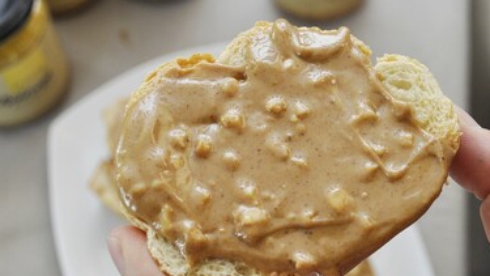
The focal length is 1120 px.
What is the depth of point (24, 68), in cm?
45.3
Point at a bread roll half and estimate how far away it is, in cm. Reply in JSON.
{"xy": [281, 158], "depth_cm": 31.7}
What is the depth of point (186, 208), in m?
0.32
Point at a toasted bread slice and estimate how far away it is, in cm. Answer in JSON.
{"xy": [246, 271], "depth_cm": 32.1}
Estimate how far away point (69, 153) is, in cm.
47.1
